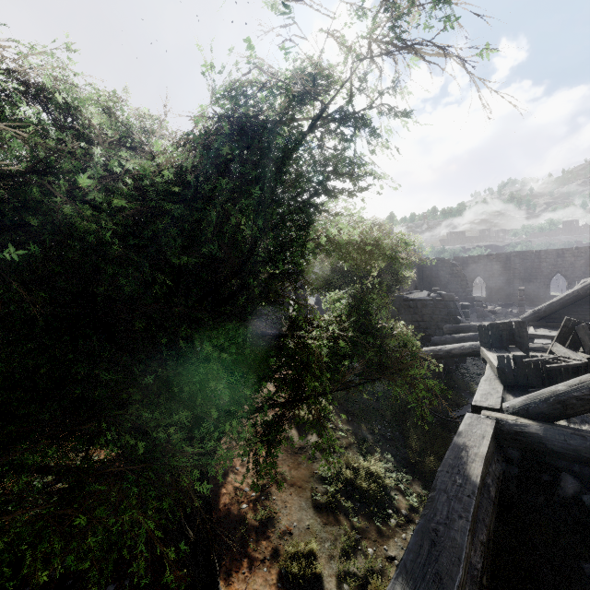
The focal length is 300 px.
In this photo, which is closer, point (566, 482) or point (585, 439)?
point (585, 439)

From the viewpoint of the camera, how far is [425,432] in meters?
8.91

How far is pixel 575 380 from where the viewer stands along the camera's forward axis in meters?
4.00

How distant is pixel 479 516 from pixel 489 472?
885mm

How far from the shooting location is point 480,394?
530 centimetres

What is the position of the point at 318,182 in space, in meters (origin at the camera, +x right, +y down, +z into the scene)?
(0.21, -0.99, 2.60)

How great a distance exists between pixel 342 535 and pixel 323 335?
4.22 m

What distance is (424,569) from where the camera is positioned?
2.22m

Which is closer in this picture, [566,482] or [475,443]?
[475,443]

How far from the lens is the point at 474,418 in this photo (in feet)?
14.5

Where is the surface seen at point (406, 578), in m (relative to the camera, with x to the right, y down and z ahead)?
(0.82, 2.09, 2.17)

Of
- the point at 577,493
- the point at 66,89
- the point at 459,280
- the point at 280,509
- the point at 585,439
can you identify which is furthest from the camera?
the point at 459,280

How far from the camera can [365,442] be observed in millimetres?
8266

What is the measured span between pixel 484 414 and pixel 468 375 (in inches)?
435

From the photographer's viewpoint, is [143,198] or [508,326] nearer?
[143,198]

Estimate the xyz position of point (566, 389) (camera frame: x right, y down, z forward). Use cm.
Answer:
(368, 128, 400)

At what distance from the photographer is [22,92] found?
11.7ft

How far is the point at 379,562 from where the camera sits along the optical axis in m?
5.38

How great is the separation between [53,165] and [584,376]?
20.5 ft

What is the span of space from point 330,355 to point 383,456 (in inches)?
224

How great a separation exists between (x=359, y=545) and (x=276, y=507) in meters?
1.73

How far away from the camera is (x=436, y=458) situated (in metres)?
7.96

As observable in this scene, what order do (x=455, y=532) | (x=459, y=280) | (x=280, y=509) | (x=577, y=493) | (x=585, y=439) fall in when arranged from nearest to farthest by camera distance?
(x=455, y=532) → (x=585, y=439) → (x=280, y=509) → (x=577, y=493) → (x=459, y=280)
